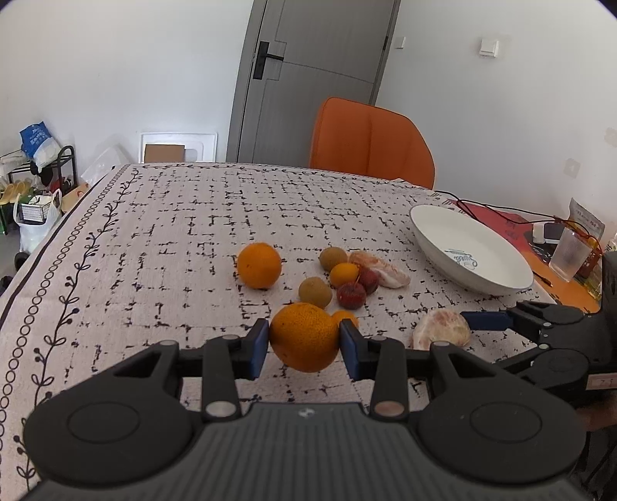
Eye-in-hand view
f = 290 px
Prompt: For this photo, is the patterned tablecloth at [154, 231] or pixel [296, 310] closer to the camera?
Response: Pixel [296, 310]

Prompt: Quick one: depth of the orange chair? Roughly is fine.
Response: 85cm

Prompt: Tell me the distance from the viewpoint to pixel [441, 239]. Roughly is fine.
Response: 39cm

